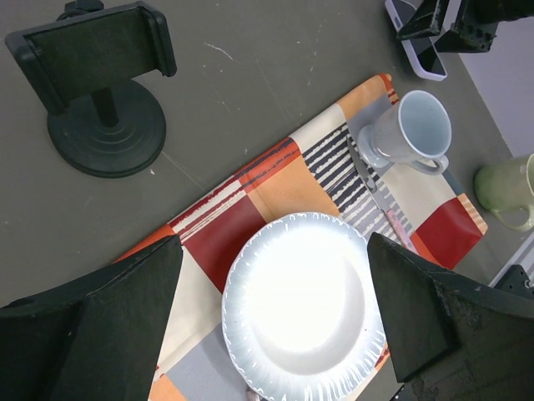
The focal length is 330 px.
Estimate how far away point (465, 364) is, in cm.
7.2
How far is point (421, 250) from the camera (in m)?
0.48
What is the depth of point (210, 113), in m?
0.39
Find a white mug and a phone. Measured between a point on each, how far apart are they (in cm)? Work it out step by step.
White mug: at (397, 142), depth ≈ 39.4 cm
Phone: at (423, 56), depth ≈ 51.0 cm
Difference in the image plane ≈ 18.0 cm
Depth difference = 51.0 - 39.4 = 11.6 cm
Distance = √(difference in the image plane² + depth difference²) = √(18.0² + 11.6²) = 21.4 cm
